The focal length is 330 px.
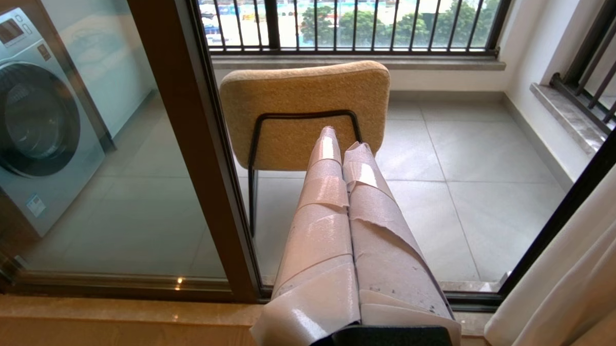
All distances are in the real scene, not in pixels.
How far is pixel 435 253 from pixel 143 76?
53.47 inches

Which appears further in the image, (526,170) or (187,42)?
(526,170)

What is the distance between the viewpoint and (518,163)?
1928 mm

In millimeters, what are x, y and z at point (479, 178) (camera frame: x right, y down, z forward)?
(966, 30, 1865)

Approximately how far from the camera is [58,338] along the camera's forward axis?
48.76 inches

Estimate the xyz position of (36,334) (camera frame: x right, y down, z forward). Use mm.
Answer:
(-1032, 615, 1249)

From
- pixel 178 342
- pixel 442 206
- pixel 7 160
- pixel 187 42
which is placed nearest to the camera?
pixel 187 42

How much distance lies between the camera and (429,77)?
2.38 m

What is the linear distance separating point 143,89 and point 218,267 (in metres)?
0.70

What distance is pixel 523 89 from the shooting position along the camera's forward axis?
2163 mm

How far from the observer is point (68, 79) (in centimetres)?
73.2

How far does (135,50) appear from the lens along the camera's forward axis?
670mm

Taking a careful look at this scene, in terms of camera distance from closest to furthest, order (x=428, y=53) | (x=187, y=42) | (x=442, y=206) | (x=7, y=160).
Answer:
(x=187, y=42), (x=7, y=160), (x=442, y=206), (x=428, y=53)

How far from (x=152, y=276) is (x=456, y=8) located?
2374 mm

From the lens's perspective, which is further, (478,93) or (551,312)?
(478,93)

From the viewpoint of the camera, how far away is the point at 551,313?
0.82 m

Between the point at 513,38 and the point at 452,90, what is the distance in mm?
481

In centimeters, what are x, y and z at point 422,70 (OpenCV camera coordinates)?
(80.7, -71.6, 235.5)

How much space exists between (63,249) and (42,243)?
0.07 meters

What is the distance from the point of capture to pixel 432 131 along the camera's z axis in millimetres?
2201

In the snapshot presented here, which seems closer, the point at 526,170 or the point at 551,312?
the point at 551,312

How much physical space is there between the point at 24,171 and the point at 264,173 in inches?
47.93

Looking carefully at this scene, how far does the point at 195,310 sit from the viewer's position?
129.6 cm
